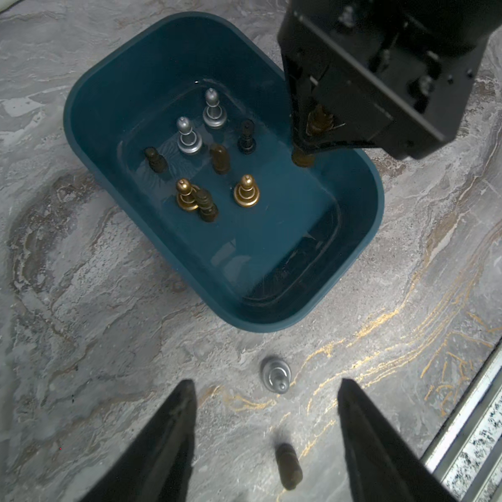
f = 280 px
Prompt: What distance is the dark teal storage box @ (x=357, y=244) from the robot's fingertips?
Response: 13.8 cm

